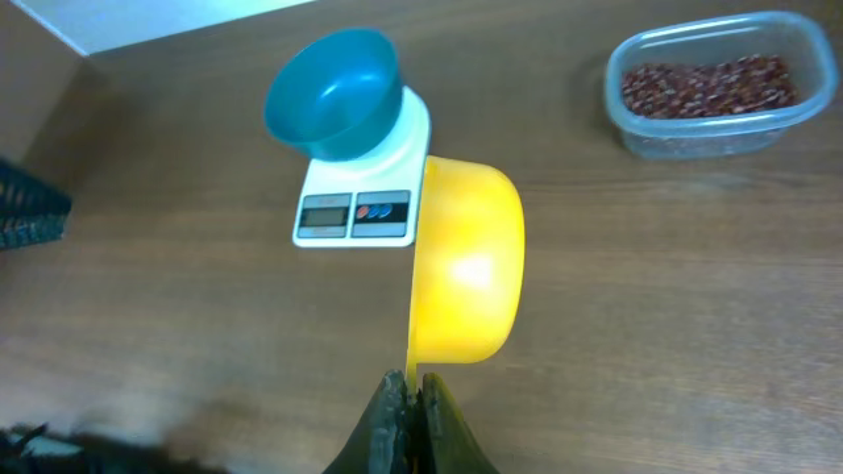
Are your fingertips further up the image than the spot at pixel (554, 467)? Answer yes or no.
Yes.
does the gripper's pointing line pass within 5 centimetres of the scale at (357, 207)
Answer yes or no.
no
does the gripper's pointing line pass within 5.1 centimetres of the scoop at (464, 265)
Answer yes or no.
yes
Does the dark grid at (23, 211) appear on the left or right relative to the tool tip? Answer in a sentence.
With respect to the fingers, the dark grid at (23, 211) is located on the left.
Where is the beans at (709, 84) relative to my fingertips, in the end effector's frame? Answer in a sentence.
In the end effector's own frame, reaching the beans at (709, 84) takes a move of 26.6 centimetres right, 3.6 centimetres up and 34.3 centimetres forward.
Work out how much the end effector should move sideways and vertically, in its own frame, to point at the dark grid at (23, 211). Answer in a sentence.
The alignment correction needed for the dark grid at (23, 211) in the gripper frame is 26.0 centimetres left and 2.9 centimetres down.
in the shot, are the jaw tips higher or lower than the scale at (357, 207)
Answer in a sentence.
In the shot, the jaw tips appear lower than the scale at (357, 207).
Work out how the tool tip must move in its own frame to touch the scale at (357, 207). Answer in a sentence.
Using the gripper's own axes, the move from the fingertips to the scale at (357, 207) is 7.2 centimetres left, 10.4 centimetres down and 39.1 centimetres forward.
